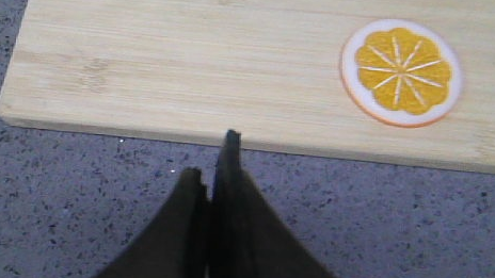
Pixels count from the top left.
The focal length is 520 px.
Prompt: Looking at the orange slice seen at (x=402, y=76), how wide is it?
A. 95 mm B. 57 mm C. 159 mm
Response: B

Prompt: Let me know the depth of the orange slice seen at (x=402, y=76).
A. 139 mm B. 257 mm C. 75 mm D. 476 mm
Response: B

